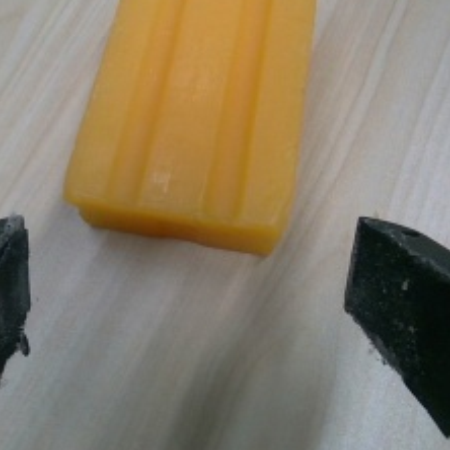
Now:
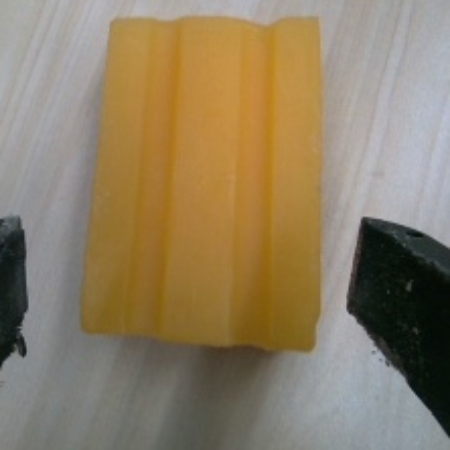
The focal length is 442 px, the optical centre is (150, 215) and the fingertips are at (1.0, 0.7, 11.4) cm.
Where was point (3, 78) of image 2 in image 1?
[36, 15]
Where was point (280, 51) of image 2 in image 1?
out of view
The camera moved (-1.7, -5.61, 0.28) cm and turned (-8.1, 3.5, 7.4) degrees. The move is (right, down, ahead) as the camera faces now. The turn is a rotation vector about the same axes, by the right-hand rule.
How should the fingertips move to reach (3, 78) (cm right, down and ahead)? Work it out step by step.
Same point in image 1: (36, 15)
Lens distortion: small
Corrected for the turn = (36, 15) rotated by (8.1, -3.5, -7.4) degrees = (-35, -51)
Parallax in y = -51 - 78 = -129 px
Pixels from centre = -51 - 215 = -266 px
Depth = (focal length × move down - pixels from centre × move ahead) / parallax = (442 × (-5.61) - (-266) × 0.28) / (-129) = (-2479.62 - (-74.48)) / (-129) = -2405.14 / (-129) = 18.6 cm
Right of the camera = (x - centre x) × depth / focal length = (3 - 150) × 18.6 / 442 = -6.2 cm
Down from the camera = (y - centre y) × depth / focal length = (78 - 215) × 18.6 / 442 = -5.8 cm
From the fingertips = (right, down, depth) - fingertips = (-6.2, -5.8, 18.6) - (1.0, 0.7, 11.4) = (-7.2, -6.5, 7.2) cm
Between the fingers? no
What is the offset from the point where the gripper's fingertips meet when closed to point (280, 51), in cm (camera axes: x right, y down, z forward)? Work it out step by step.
Same point in image 1: out of view, so can't triangulate
Estimated depth ≈ 13.7 cm
Right of the camera = (x - centre x) × depth / focal length = (280 - 150) × 13.7 / 442 = 4.0 cm
Down from the camera = (y - centre y) × depth / focal length = (51 - 215) × 13.7 / 442 = -5.1 cm
From the fingertips = (right, down, depth) - fingertips = (4.0, -5.1, 13.7) - (1.0, 0.7, 11.4) = (3.0, -5.8, 2.3) cm
Between the fingers? no
